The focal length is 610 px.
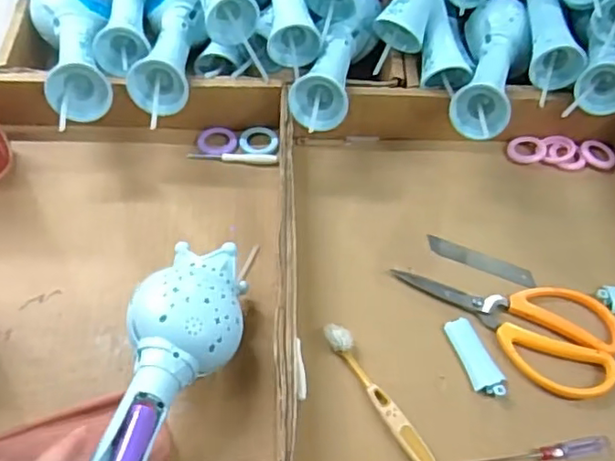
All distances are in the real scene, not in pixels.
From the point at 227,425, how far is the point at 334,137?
0.312m

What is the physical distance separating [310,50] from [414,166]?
5.65 inches

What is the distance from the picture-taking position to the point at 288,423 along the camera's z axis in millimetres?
387

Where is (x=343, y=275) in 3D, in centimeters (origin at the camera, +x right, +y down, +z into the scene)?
(3.1, 4.0, 51.4)

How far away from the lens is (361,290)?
503mm

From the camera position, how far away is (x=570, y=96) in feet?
1.896

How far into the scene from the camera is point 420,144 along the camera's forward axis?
0.626m

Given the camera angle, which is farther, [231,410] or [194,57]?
[194,57]

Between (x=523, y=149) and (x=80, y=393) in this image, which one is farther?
(x=523, y=149)

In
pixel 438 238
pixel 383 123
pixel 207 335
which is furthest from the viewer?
pixel 383 123

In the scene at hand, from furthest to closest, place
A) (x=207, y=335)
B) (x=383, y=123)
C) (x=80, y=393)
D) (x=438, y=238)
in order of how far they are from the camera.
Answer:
(x=383, y=123) > (x=438, y=238) > (x=80, y=393) > (x=207, y=335)

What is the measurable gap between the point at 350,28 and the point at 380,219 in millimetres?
195

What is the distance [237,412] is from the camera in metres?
0.439

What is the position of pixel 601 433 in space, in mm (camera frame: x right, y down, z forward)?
(221, 152, 435)

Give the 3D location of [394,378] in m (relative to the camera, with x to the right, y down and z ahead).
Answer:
(0.068, 0.115, 0.460)

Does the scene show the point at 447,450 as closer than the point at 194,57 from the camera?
Yes

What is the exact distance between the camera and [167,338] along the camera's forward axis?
1.308ft

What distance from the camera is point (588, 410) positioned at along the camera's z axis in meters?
0.447

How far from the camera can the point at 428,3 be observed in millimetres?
600

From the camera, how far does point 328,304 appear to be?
1.626 feet

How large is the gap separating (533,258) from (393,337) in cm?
15.8

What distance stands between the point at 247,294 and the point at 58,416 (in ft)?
0.555

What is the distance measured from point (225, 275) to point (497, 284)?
0.765 ft
